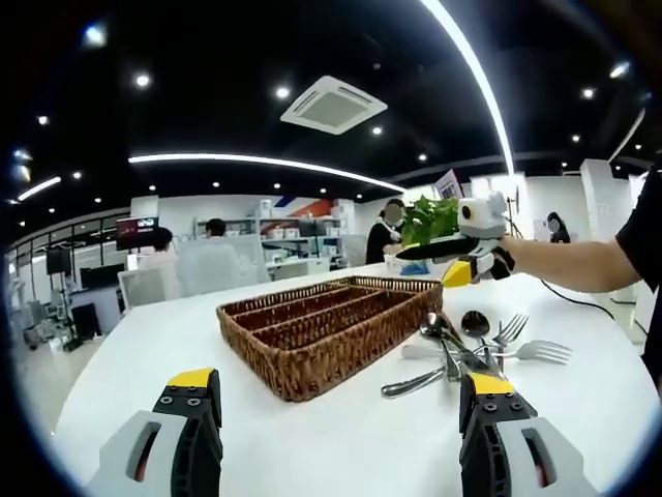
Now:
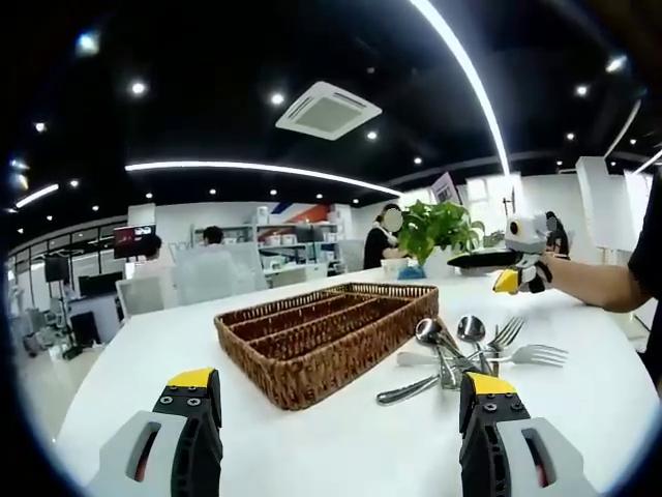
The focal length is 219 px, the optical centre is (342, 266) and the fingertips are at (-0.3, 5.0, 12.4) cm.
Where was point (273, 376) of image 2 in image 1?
[277, 366]
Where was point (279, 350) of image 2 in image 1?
[282, 341]
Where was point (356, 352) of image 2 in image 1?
[361, 344]
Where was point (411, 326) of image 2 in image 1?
[415, 319]
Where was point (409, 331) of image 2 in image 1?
[413, 325]
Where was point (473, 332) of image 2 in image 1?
[477, 327]
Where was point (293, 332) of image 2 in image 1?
[296, 323]
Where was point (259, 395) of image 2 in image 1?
[261, 386]
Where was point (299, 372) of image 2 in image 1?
[303, 362]
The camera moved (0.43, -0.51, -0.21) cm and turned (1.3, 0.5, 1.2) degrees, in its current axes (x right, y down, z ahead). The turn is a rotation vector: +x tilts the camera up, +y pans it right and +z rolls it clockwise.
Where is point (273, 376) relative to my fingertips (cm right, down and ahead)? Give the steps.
Match in image 1: (277, 366)
Lens distortion: too large to triangulate
Estimated depth ≈ 15.6 cm
Right of the camera ≈ -5.6 cm
Down from the camera ≈ 8.9 cm
From the fingertips = (right, down, depth) - fingertips = (-5.6, 8.9, 15.6) - (-0.3, 5.0, 12.4) = (-5.3, 3.9, 3.2) cm
Between the fingers? no
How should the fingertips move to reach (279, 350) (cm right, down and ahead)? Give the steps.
Match in image 1: (282, 341)
Lens distortion: small
Corrected for the turn = (282, 341) rotated by (-1.3, -0.5, -1.2) degrees = (281, 348)
Shift in x = 281 - 279 = 2 px, too small to triangulate
Estimated depth ≈ 24.2 cm
Right of the camera ≈ -7.6 cm
Down from the camera ≈ 10.1 cm
From the fingertips = (right, down, depth) - fingertips = (-7.6, 10.1, 24.2) - (-0.3, 5.0, 12.4) = (-7.3, 5.1, 11.8) cm
Between the fingers? no
